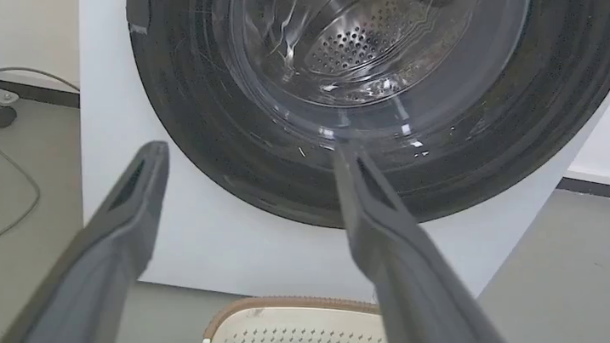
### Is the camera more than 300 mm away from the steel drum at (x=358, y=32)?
yes

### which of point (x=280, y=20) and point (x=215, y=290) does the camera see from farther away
point (x=215, y=290)

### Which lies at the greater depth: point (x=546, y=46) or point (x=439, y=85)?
point (x=439, y=85)

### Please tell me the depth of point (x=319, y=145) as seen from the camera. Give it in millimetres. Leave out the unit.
516

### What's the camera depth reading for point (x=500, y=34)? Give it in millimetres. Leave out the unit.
469

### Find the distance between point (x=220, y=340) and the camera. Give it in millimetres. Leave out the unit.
512

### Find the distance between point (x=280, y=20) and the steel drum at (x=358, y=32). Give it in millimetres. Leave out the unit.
95

